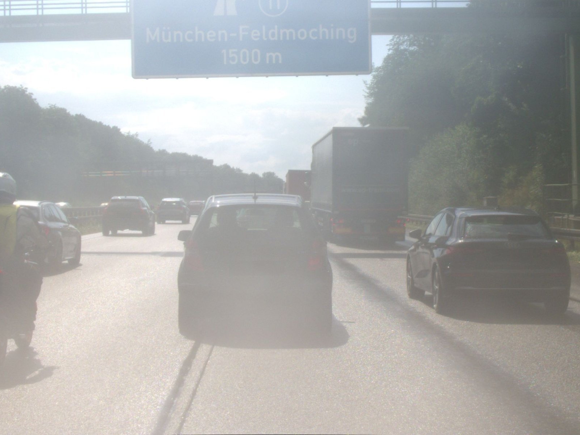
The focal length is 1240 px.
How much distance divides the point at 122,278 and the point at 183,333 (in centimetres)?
913

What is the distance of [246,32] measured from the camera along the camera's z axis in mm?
41334

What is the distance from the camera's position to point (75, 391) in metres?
9.75

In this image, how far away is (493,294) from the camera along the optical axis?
15.8 m

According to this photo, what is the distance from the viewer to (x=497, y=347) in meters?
12.9

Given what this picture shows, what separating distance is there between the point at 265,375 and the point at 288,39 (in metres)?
31.5

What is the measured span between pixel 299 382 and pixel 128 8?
32.2m

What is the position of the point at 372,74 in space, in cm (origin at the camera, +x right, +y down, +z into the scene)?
(277, -474, 4154)

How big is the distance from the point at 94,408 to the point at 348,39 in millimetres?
33381

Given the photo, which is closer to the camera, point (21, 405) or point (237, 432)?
point (237, 432)

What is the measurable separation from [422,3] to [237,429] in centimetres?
3426

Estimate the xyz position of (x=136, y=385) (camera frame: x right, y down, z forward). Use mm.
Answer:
(-1257, 1363, 10145)

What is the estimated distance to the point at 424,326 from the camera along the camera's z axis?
49.0ft

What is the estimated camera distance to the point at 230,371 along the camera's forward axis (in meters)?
10.9

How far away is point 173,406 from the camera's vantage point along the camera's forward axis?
921cm

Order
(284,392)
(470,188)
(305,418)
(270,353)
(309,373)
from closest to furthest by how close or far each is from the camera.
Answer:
(305,418) < (284,392) < (309,373) < (270,353) < (470,188)

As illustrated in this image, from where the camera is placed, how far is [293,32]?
41.3 meters

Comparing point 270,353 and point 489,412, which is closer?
point 489,412

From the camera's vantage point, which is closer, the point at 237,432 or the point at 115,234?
the point at 237,432

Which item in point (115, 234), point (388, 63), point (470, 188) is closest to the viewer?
point (388, 63)

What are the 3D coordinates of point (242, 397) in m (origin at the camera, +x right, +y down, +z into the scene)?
(-0.37, 1.38, 9.59)

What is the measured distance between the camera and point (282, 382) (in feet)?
34.1

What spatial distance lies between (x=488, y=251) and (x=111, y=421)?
27.2ft
